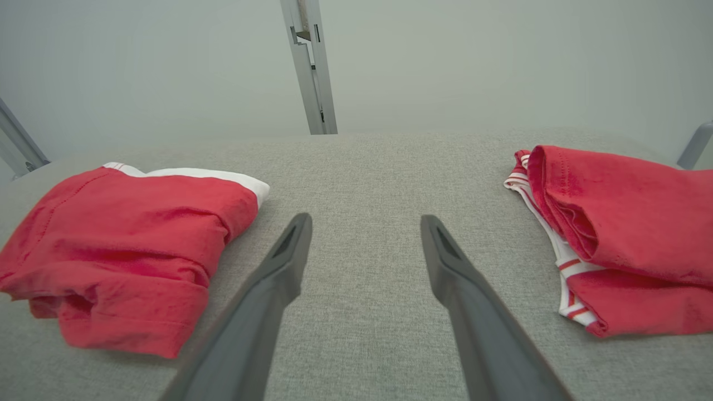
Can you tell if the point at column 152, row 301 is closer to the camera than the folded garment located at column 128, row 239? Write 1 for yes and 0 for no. 1
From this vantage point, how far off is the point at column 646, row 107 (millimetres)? 623 millimetres.
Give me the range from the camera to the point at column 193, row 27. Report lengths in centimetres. 62.7 centimetres.
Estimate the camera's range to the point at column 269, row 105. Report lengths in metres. 0.724 metres.
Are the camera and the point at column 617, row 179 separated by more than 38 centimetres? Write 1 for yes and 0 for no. 0
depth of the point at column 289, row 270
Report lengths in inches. 3.2 inches.
